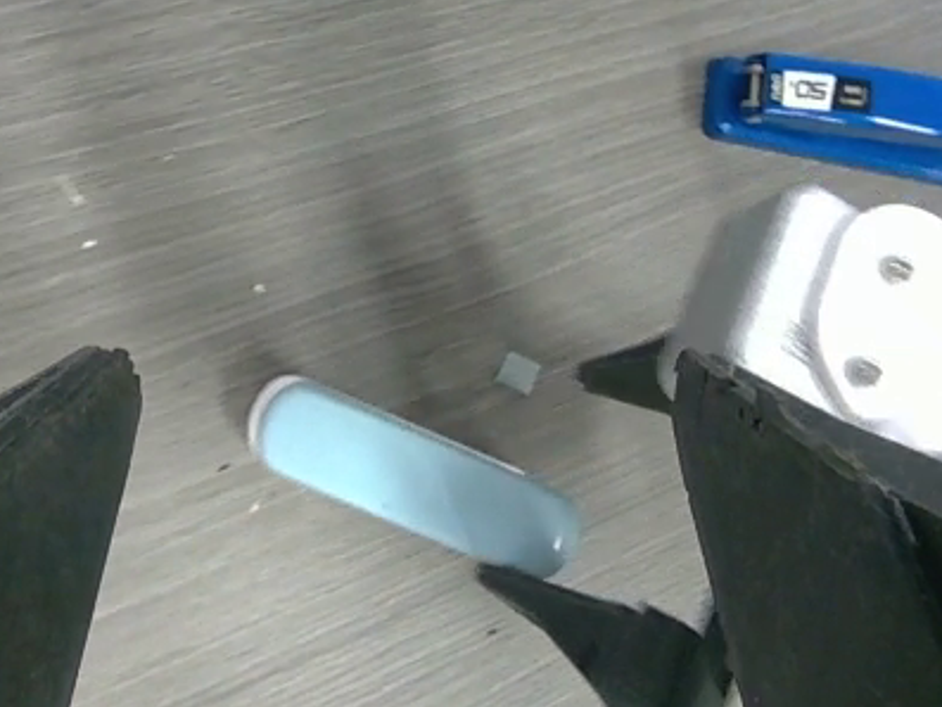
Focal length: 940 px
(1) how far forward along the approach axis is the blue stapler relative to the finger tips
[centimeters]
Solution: 17.5 cm
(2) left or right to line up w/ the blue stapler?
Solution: Right
